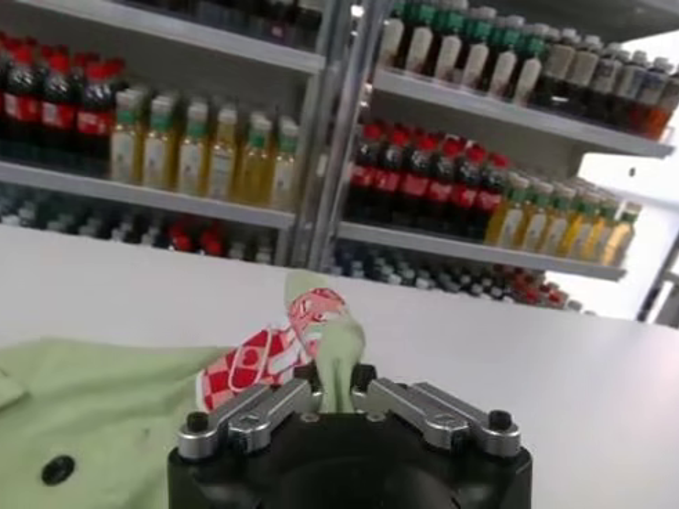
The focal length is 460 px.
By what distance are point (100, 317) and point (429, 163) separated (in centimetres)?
92.6

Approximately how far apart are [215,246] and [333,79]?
0.465 metres

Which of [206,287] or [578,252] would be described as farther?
[578,252]

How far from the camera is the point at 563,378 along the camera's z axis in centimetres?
49.0

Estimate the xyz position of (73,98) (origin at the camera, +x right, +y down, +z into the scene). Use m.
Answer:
(-0.560, -0.328, 0.920)

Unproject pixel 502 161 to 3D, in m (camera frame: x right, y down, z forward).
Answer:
(0.418, -0.240, 1.213)

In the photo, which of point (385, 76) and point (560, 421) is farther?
point (385, 76)

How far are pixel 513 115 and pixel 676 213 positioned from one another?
1300 millimetres

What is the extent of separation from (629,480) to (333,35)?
3.027 ft

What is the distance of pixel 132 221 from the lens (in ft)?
3.836

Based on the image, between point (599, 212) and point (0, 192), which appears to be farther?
point (599, 212)

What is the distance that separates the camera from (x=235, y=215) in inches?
40.73

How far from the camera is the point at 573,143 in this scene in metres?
1.605

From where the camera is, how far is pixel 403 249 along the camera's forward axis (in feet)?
4.673

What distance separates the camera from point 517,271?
4.901 ft

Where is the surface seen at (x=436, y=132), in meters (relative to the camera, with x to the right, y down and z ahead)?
(0.298, -0.381, 1.456)

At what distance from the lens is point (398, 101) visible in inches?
54.67

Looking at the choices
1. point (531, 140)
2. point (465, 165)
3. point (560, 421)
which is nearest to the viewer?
point (560, 421)

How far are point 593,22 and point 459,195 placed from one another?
0.760 metres

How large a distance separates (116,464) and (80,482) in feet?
0.065

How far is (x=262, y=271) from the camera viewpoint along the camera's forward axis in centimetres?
54.0

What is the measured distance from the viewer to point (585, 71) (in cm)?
119.5

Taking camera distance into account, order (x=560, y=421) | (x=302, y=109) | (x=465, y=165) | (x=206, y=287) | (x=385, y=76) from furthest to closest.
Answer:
(x=302, y=109) > (x=465, y=165) > (x=385, y=76) > (x=206, y=287) > (x=560, y=421)
